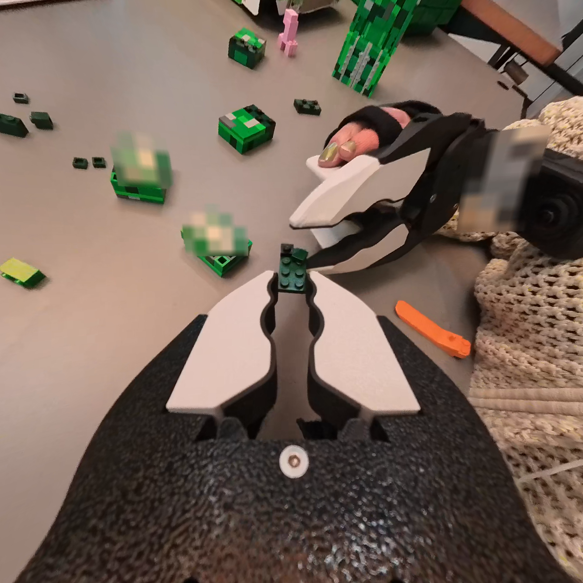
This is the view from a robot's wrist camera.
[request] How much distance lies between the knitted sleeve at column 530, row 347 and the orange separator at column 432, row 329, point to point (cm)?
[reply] 6.2 cm
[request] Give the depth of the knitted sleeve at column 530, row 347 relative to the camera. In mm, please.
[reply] 171 mm
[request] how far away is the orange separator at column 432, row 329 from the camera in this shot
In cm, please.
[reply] 21.6 cm
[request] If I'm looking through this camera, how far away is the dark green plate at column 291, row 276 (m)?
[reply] 0.142 m
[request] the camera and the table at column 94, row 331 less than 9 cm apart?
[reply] no
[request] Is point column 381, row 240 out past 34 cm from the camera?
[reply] no
